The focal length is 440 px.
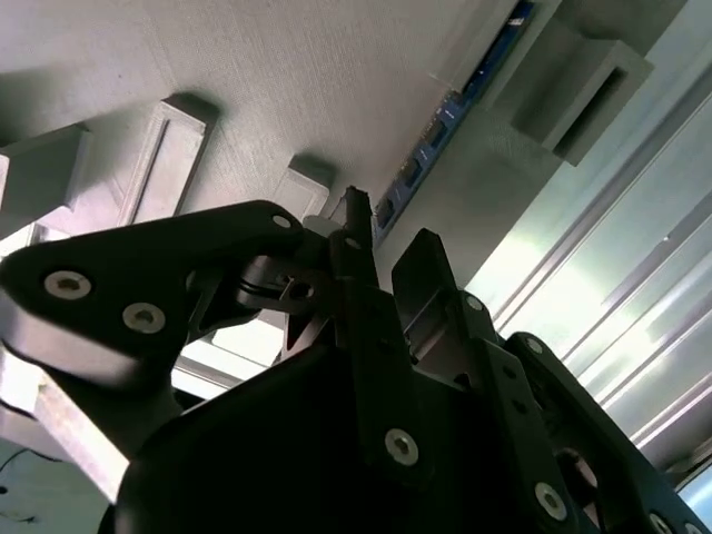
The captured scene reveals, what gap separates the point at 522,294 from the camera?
20.0 centimetres

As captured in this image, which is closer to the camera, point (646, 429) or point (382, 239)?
point (382, 239)

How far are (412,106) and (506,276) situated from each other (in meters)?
0.09

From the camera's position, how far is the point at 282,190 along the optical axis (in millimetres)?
160

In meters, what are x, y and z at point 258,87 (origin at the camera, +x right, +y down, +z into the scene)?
(-0.033, -0.061, 0.152)

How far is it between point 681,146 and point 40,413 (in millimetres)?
214

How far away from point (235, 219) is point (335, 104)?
7.1 centimetres

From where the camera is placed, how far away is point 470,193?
171 millimetres

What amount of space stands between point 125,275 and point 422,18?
12.2 centimetres

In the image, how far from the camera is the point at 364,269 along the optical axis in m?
0.11

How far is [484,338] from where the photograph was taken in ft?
0.37

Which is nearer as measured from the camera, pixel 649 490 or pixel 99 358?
pixel 99 358

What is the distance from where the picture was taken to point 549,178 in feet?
0.55

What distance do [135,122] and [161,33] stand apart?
0.03 metres

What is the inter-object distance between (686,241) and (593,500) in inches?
5.87

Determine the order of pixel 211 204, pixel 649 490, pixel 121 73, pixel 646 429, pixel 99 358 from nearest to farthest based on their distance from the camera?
pixel 99 358
pixel 649 490
pixel 121 73
pixel 211 204
pixel 646 429

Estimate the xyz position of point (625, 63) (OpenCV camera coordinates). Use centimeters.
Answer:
(8.0, -5.9, 12.8)

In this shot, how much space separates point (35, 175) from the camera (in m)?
0.14

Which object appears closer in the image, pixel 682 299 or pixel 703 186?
pixel 703 186

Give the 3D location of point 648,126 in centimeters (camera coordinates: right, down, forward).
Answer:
(11.1, -5.2, 16.5)

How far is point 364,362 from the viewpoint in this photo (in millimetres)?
80

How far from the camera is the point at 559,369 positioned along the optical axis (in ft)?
0.38

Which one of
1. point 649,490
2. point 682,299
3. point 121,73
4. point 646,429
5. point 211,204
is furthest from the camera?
point 646,429
